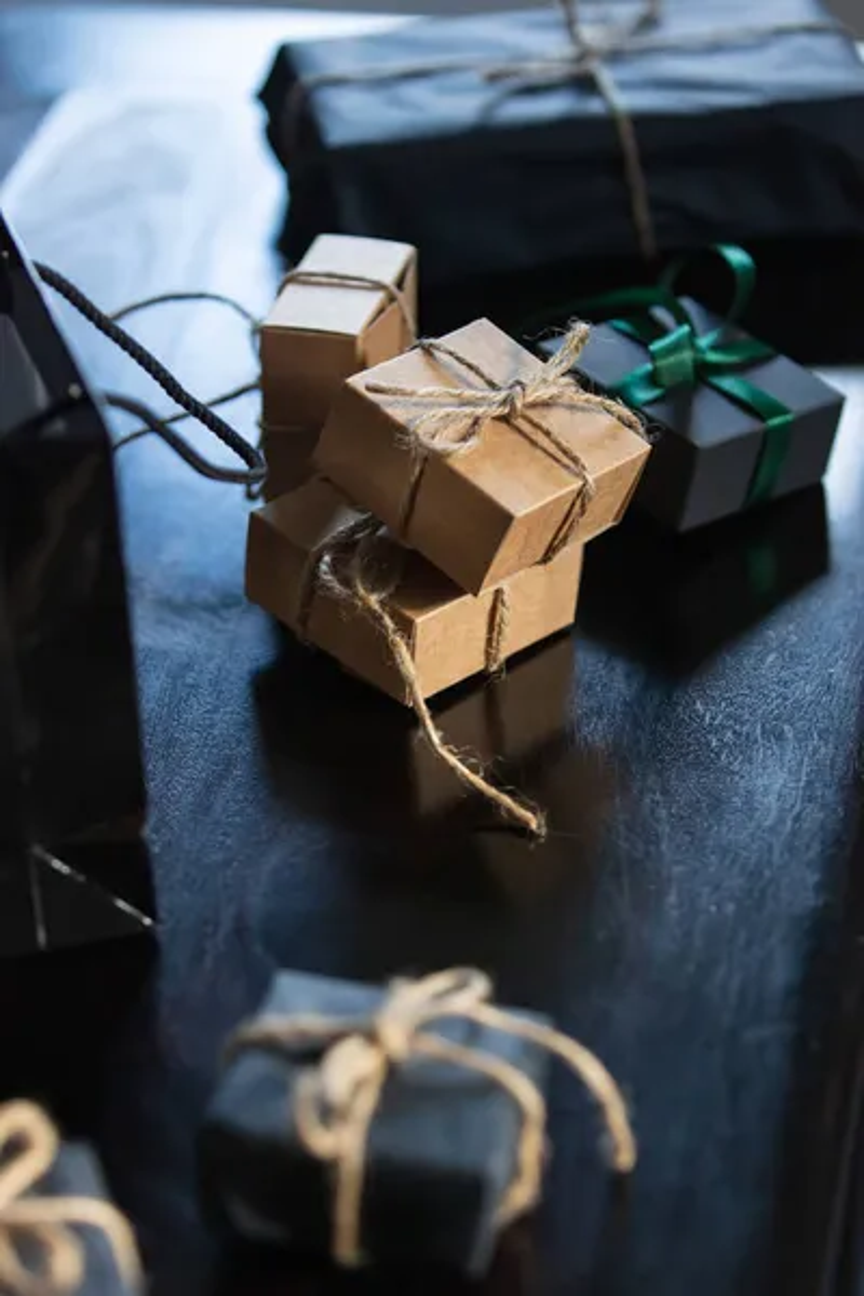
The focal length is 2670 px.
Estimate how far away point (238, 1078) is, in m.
0.651
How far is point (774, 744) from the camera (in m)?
0.845
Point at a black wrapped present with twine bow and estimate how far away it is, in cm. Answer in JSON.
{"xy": [392, 1117], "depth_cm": 63.8}
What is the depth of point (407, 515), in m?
0.805
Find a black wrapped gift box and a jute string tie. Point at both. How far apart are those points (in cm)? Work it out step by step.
Black wrapped gift box: pixel (405, 1154), depth ≈ 63.0 cm
Jute string tie: pixel (402, 1046), depth ≈ 64.4 cm
Difference in the image plane ≈ 2.3 cm
Depth difference = 64.4 - 63.0 = 1.4 cm
Straight-line distance = √(difference in the image plane² + depth difference²) = √(2.3² + 1.4²) = 2.7 cm
